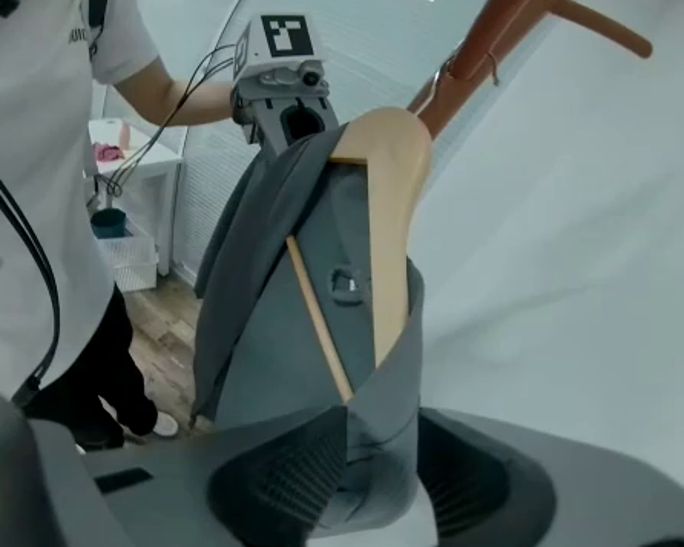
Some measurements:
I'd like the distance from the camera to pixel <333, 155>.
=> Somewhere near 17.8 centimetres.
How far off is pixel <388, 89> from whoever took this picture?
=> The depth is 68.1 centimetres.
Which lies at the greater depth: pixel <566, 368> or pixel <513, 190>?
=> Pixel <513, 190> is the more distant one.
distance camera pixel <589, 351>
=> I'd say 18.6 centimetres.
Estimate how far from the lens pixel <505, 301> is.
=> Somewhere near 43.1 centimetres.
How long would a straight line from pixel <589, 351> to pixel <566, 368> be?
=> About 3.9 centimetres, straight-line.
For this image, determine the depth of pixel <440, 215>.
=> Maybe 71.7 centimetres.
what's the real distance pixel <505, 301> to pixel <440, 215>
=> Best guess: 38.5 centimetres.
